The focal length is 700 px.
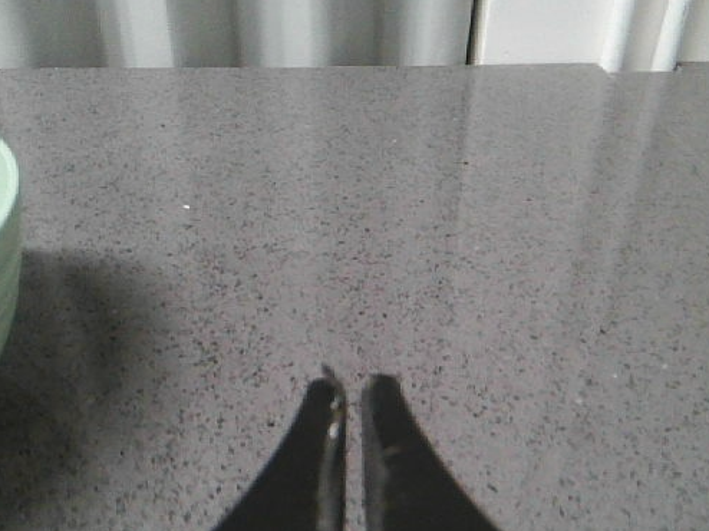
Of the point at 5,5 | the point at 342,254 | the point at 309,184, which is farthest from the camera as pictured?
the point at 5,5

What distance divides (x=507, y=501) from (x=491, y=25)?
19.04 inches

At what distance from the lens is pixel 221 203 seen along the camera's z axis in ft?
1.408

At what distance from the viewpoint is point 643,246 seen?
398mm

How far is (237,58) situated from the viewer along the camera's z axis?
2.170 ft

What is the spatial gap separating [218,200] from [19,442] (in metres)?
0.195

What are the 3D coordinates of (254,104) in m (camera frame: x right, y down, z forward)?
(-0.080, -0.130, 0.559)

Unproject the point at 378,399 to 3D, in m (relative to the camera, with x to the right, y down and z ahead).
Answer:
(0.003, 0.020, 0.104)

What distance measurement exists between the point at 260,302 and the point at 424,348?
0.085m

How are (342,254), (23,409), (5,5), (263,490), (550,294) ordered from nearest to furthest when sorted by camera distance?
(263,490)
(23,409)
(550,294)
(342,254)
(5,5)

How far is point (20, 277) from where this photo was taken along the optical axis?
36.2 centimetres

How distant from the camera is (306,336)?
12.95 inches

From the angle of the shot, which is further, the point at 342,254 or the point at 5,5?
the point at 5,5

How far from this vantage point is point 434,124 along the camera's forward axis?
533 millimetres

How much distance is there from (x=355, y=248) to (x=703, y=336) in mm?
177

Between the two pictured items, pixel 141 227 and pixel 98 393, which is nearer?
pixel 98 393

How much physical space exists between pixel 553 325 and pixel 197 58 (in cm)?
44.0

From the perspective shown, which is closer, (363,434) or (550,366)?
(363,434)

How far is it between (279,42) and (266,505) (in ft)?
2.008

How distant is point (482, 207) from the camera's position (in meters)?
0.430

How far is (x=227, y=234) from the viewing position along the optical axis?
0.399 m

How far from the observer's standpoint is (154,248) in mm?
387

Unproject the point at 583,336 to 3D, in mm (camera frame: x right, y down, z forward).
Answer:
(107, 33, 333)
